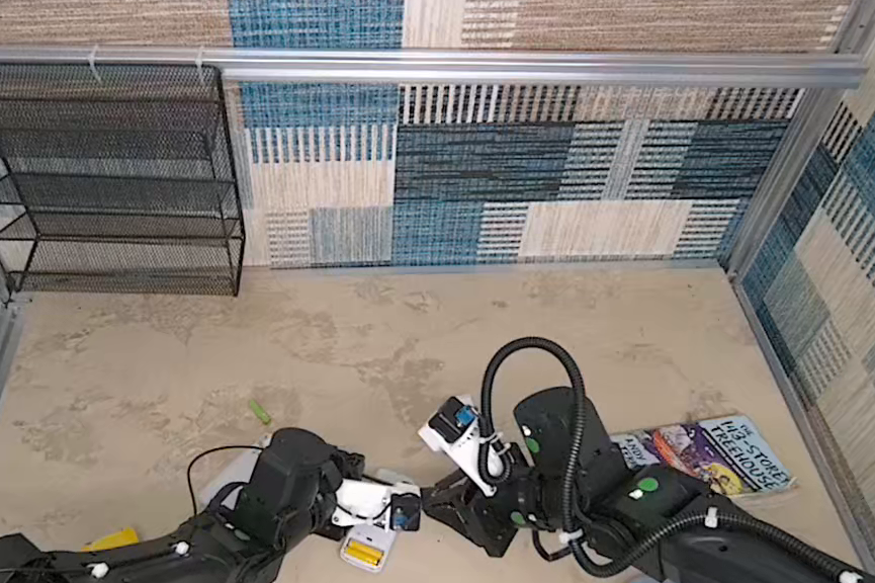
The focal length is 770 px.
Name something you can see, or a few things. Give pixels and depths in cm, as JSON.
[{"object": "black wire shelf rack", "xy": [80, 178], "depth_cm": 113.0}]
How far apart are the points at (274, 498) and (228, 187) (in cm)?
52.4
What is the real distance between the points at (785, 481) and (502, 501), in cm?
46.5
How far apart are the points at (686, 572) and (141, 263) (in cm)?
93.9
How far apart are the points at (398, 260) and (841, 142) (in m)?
0.634
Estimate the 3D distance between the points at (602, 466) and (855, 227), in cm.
62.0
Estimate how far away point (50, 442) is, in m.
1.040
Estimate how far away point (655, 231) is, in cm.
123.5
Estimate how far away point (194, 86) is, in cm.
95.5
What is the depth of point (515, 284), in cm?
123.0
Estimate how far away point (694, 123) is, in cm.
108.5
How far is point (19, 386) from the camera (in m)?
1.104
